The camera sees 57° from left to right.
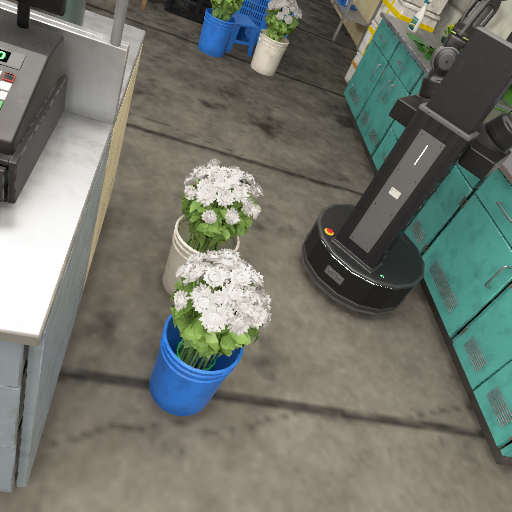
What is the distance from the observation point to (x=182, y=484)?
143.5 centimetres

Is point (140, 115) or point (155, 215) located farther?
point (140, 115)

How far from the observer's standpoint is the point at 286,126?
3.528m

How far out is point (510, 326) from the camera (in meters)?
1.941

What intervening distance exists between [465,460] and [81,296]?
1625mm

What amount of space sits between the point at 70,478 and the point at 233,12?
142.01 inches

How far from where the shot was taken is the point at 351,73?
15.449ft

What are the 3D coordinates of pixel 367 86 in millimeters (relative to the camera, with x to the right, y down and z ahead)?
(894, -1359, 3781)

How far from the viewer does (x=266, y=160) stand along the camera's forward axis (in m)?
3.050

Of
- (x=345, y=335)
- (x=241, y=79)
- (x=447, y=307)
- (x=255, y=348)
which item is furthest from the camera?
(x=241, y=79)

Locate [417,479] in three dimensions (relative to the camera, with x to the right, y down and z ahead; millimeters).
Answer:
(599, 829, 1749)

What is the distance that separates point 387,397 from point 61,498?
4.226 feet

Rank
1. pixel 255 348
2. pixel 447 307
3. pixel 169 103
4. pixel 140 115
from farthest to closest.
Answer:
pixel 169 103
pixel 140 115
pixel 447 307
pixel 255 348

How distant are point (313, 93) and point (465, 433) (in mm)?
3163

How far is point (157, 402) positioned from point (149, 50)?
2.933m

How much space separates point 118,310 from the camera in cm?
180.3

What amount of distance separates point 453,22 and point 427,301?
2795 mm

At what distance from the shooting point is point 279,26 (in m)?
3.865

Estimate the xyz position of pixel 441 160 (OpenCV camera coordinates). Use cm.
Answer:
(70.0, -36.0, 177.9)

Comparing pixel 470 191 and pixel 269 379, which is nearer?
pixel 269 379

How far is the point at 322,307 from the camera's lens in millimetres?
2236

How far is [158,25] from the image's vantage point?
4.044 m

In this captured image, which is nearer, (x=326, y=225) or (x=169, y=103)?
(x=326, y=225)
